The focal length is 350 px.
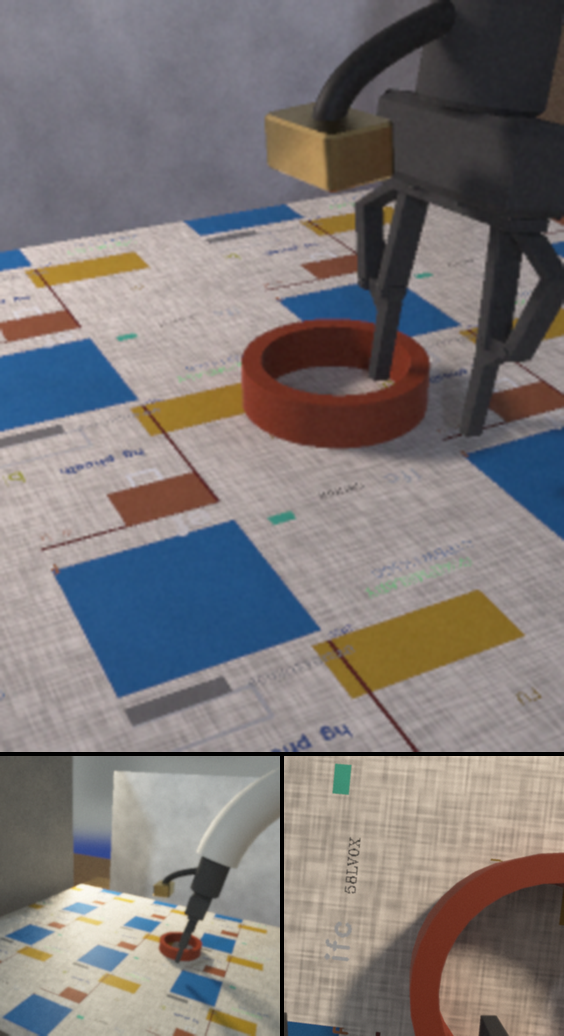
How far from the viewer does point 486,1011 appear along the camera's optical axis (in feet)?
0.468

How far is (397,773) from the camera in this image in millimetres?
137

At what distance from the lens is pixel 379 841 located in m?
0.138

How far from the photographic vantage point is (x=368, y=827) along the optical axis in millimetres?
137

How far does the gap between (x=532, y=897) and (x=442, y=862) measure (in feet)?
0.124

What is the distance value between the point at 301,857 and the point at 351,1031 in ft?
0.242

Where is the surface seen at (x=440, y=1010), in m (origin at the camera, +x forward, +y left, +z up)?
(0.142, -0.007, -0.046)

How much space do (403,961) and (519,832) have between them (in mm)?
68

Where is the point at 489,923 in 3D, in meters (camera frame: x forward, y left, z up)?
(0.141, -0.026, -0.011)

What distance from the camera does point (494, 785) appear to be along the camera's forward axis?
0.456 ft

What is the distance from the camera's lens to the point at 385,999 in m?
0.141

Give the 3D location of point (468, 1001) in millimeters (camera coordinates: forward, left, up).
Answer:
(142, -18, -42)

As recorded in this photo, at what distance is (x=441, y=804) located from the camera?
13.8cm

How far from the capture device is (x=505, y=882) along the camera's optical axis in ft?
0.382

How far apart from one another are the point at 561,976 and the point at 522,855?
0.050m

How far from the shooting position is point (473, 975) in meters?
0.142
